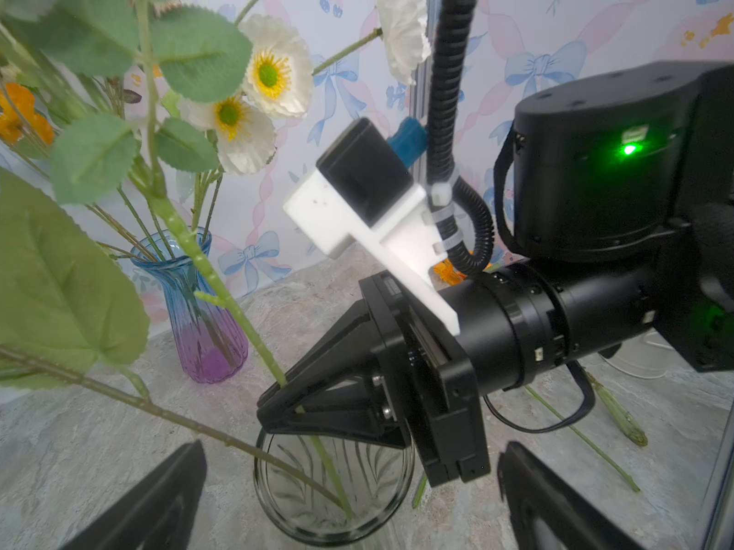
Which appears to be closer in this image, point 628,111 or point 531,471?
point 531,471

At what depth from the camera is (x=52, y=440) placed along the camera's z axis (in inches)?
16.42

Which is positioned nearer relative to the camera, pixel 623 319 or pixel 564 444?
pixel 623 319

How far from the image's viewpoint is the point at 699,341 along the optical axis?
14.4 centimetres

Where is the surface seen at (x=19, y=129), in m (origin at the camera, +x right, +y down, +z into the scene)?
(-0.356, -0.140, 0.300)

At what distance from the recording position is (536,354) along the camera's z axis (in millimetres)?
159

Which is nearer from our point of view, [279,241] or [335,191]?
[335,191]

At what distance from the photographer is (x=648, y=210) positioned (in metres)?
0.132

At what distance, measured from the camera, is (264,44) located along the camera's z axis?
7.24 inches

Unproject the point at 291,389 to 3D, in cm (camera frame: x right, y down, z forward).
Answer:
(-4.0, 5.7, 16.0)

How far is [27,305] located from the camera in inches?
4.94

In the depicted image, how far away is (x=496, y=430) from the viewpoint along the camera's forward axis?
420mm

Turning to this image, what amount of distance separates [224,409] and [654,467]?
564 millimetres

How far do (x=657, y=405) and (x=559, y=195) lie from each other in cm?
49.6

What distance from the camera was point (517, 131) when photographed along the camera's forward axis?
0.448ft

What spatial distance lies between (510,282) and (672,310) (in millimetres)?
71

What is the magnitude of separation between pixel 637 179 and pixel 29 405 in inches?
30.22
